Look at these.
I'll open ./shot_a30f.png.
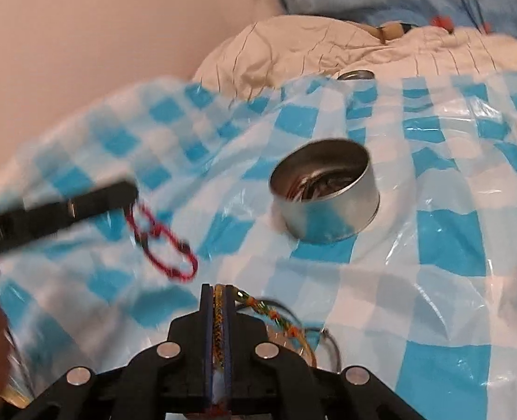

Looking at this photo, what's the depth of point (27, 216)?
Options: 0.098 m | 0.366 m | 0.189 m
0.098 m
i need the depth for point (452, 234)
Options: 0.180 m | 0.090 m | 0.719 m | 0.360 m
0.180 m
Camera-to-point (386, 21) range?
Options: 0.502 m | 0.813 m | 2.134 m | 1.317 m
0.813 m
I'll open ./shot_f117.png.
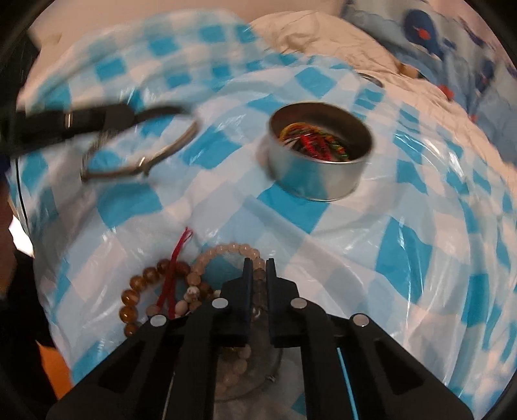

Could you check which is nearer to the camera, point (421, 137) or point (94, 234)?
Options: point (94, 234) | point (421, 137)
point (94, 234)
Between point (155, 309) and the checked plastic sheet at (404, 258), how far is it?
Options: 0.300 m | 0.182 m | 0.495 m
0.182 m
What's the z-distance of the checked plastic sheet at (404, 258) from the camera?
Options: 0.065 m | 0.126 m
0.126 m
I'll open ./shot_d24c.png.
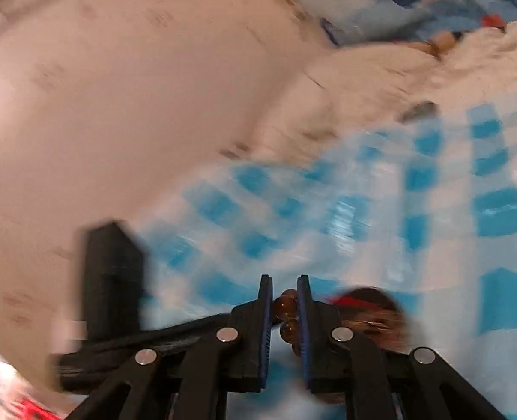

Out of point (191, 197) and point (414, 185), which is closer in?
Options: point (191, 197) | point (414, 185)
point (414, 185)
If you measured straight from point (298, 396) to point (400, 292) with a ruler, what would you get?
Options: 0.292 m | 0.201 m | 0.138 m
0.138 m
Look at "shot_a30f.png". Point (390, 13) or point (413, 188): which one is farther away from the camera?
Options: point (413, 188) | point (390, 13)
point (390, 13)
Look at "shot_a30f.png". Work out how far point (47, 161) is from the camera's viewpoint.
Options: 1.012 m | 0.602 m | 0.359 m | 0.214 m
0.359 m
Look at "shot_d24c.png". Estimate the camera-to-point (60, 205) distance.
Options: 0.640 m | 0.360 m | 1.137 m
0.640 m
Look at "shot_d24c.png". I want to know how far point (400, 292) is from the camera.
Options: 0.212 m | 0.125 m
0.212 m
